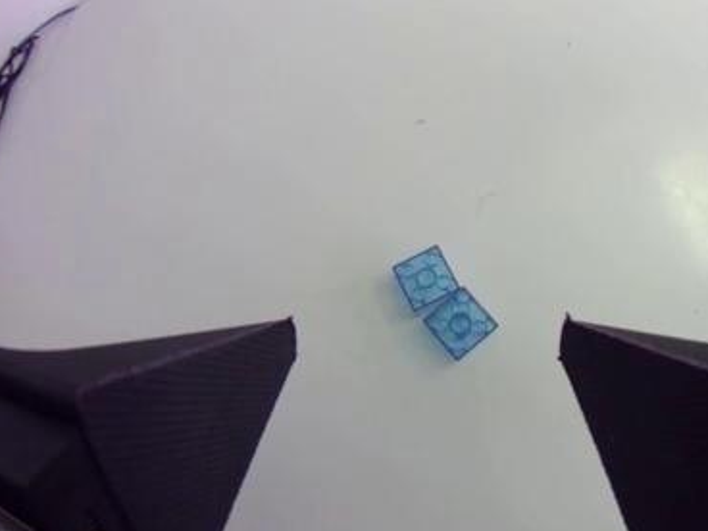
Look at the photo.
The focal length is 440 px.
[request] Measure the straight-line distance from point (139, 177) to point (272, 143). Answer in meters.
[reply] 0.137 m
[request] how far apart point (501, 58) and point (637, 193)
Answer in meters.
[reply] 0.150 m
[request] Point (272, 143) is how far from the camera, in meters?
[reply] 0.331 m
